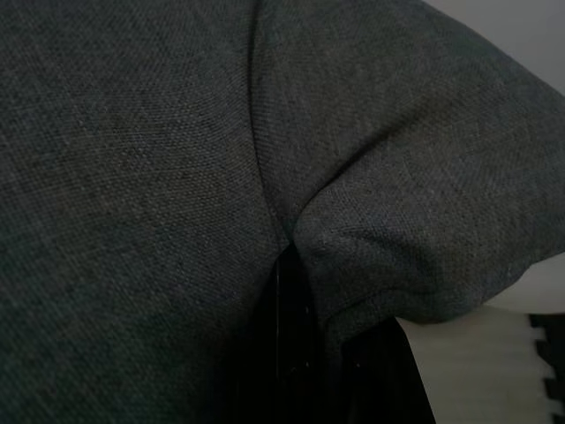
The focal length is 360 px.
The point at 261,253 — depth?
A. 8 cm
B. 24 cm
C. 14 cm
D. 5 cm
A.
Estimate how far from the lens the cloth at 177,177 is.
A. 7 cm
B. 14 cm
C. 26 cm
A.
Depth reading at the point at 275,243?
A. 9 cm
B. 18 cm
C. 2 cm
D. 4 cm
A.
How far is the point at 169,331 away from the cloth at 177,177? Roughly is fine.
3 cm
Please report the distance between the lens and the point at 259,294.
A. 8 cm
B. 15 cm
A.
